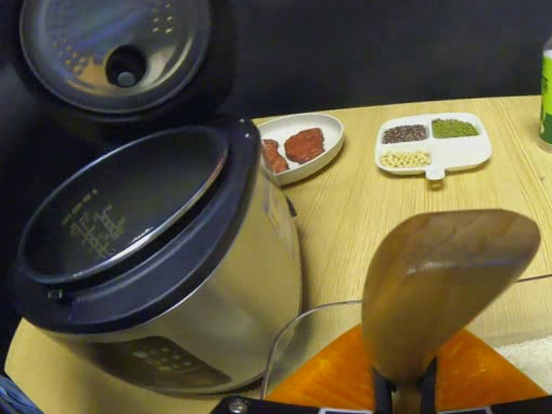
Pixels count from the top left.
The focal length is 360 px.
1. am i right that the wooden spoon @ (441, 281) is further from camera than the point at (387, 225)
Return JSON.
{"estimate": false}
